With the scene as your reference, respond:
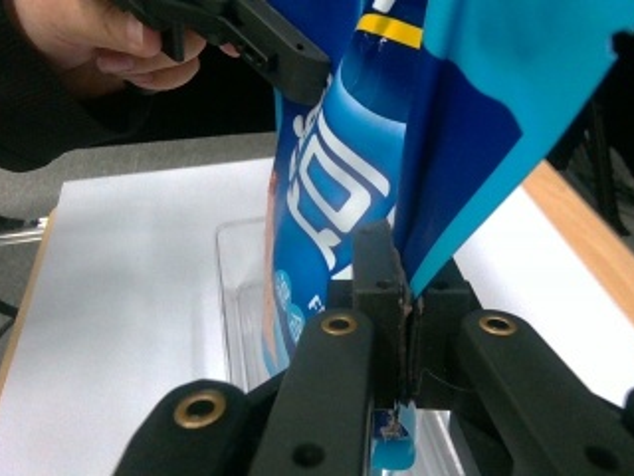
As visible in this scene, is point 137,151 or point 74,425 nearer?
point 74,425

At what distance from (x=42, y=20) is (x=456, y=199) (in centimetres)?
20.2

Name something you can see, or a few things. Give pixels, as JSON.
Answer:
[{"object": "clear box", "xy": [238, 298]}]

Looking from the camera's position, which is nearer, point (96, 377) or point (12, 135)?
point (12, 135)

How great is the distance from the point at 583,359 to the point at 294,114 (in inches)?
12.20

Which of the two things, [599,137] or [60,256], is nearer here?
[60,256]

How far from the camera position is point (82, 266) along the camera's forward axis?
0.42 metres

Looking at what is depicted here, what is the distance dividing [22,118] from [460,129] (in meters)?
0.24

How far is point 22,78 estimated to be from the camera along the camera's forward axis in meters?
0.21

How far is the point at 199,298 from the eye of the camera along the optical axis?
15.20 inches

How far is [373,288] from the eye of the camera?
78 millimetres

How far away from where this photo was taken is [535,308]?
0.36 m

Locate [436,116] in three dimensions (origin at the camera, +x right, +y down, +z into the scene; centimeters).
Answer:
(2.0, -2.0, 7.1)

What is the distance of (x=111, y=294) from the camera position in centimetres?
39.4

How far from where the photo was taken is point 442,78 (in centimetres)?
6.7

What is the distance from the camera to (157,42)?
0.546 ft

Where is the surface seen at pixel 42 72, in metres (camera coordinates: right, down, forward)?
(-0.129, -0.078, 0.213)

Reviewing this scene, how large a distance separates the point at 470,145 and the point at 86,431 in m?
0.34
